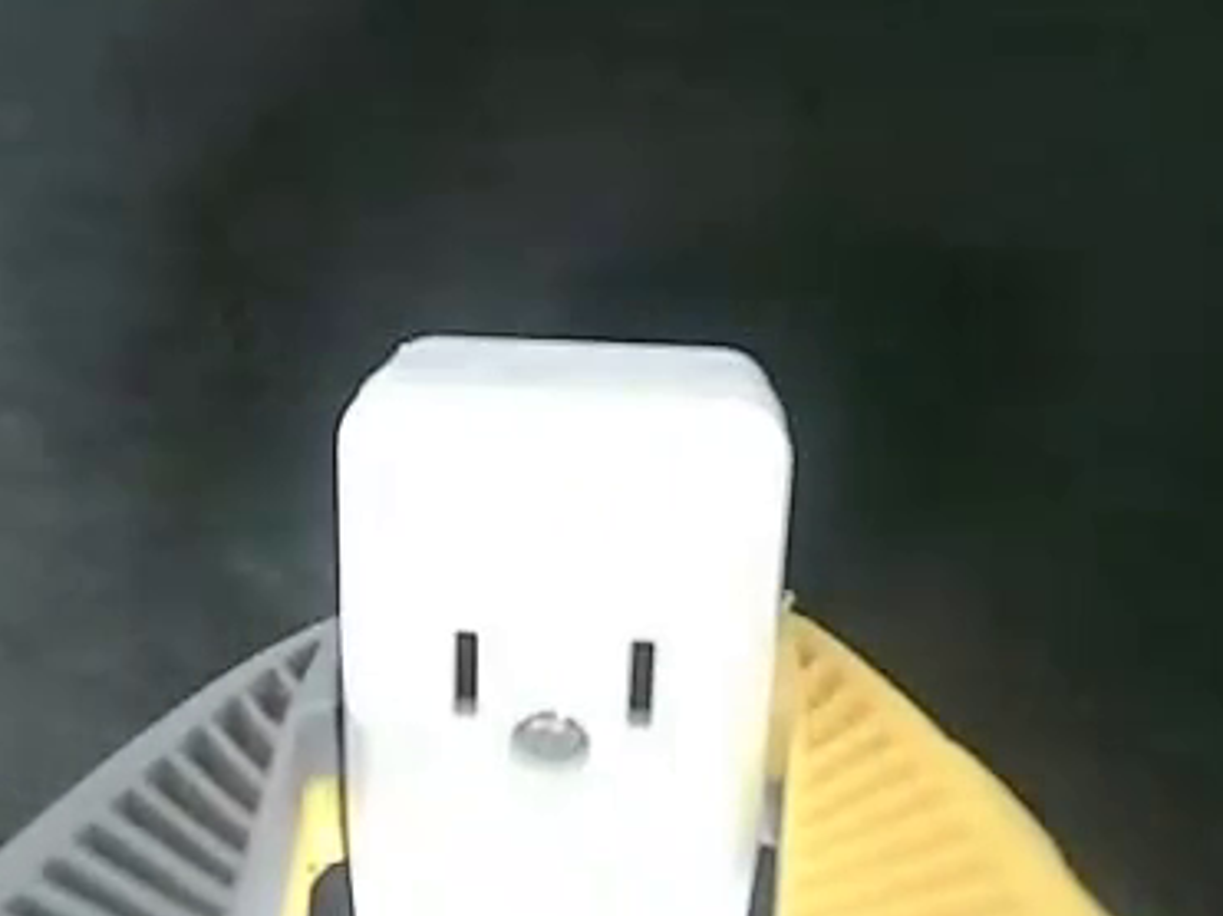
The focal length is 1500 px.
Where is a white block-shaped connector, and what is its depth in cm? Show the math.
Position in the image: (565, 509)
Endpoints: (347, 716), (766, 716)
Apparent span = 766 - 347 = 419 px
Real span: about 3.1 cm
Depth = focal length * real span / apparent span = 1500 * 3.1 / 419 = 11.1 cm
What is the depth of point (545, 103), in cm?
12.5
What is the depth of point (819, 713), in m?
0.111
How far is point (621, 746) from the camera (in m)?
0.109
